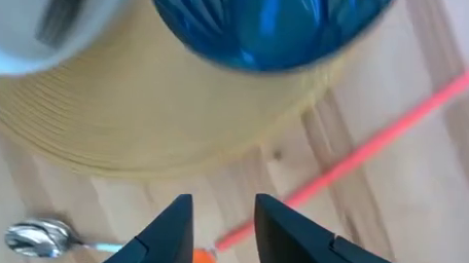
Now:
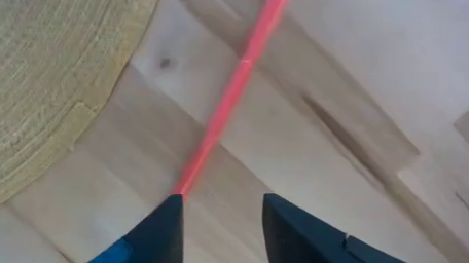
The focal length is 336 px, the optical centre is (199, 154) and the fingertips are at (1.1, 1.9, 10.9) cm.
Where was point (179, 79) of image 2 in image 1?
[280, 168]
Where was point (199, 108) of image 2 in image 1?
[282, 189]
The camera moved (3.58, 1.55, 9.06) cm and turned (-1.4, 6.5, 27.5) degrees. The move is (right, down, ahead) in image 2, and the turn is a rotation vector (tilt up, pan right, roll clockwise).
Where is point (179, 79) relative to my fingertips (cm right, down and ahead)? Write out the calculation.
In image 1: (280, 168)
Lens distortion: small
With the camera's turn undone = (280, 168) rotated by (1.4, -6.5, -27.5) degrees = (237, 131)
Parallax in x = 237 - 179 = 58 px
Pixels from centre = 237 - 199 = 38 px
Depth = (focal length * move right - pixels from centre * move ahead) / parallax = (336 * 3.58 - 38 * 9.06) / 58 = (1202.88 - 344.28) / 58 = 858.6 / 58 = 14.8 cm
Right of the camera = (x - centre x) * depth / focal length = (179 - 199) * 14.8 / 336 = -0.9 cm
Down from the camera = (y - centre y) * depth / focal length = (79 - 154) * 14.8 / 336 = -3.3 cm
Offset = (right, down, depth) - fingertips = (-0.9, -3.3, 14.8) - (1.1, 1.9, 10.9) = (-2.0, -5.2, 3.9) cm
Would the fingertips close on that exact spot? no
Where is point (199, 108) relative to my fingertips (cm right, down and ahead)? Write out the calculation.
In image 1: (282, 189)
Lens distortion: small
With the camera's turn undone = (282, 189) rotated by (1.4, -6.5, -27.5) degrees = (248, 148)
Parallax in x = 248 - 199 = 49 px
Pixels from centre = 248 - 199 = 49 px
Depth = (focal length * move right - pixels from centre * move ahead) / parallax = (336 * 3.58 - 49 * 9.06) / 49 = (1202.88 - 443.94) / 49 = 758.94 / 49 = 15.5 cm
Right of the camera = (x - centre x) * depth / focal length = (199 - 199) * 15.5 / 336 = 0.0 cm
Down from the camera = (y - centre y) * depth / focal length = (108 - 154) * 15.5 / 336 = -2.1 cm
Offset = (right, down, depth) - fingertips = (0.0, -2.1, 15.5) - (1.1, 1.9, 10.9) = (-1.1, -4.0, 4.6) cm
Would the fingertips close on that exact spot? no
